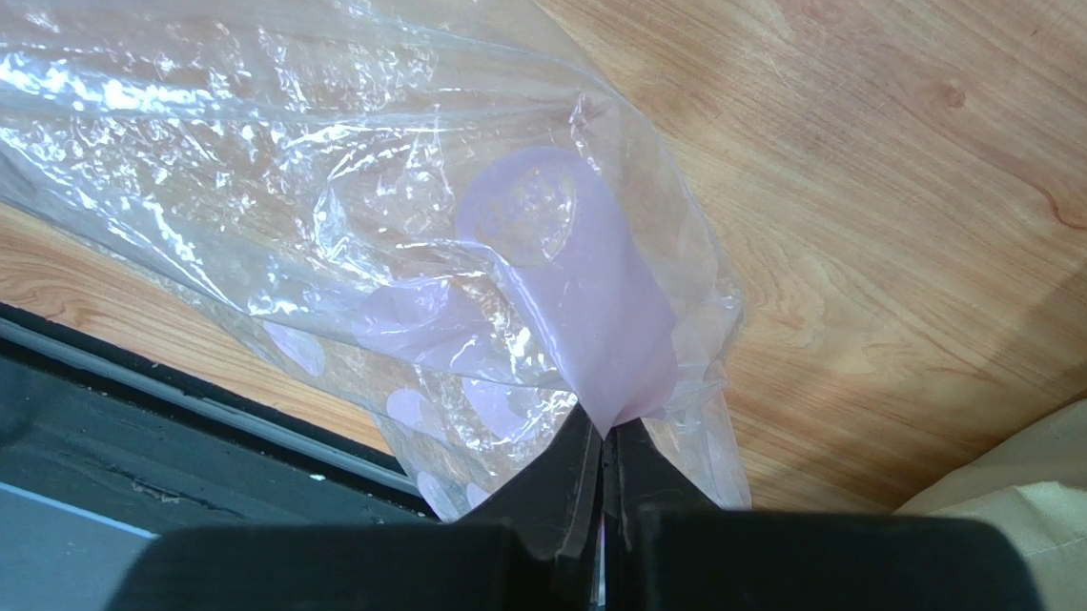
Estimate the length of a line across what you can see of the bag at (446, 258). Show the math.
True size: about 23.7 cm
Edges: (124, 258), (725, 258)
Apparent size = 725 - 124 = 601 px
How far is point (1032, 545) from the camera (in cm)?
20.0
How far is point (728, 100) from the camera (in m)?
0.187
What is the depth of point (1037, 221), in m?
0.198
